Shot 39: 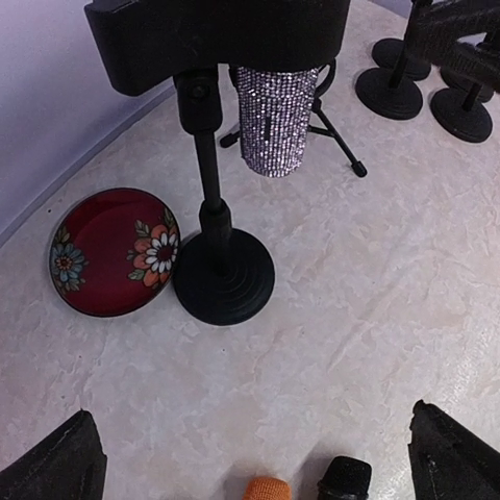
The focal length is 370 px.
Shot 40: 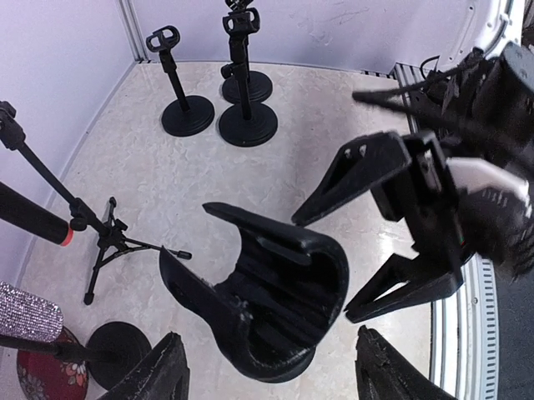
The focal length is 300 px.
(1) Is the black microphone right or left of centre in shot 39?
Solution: right
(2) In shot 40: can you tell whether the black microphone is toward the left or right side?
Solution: left
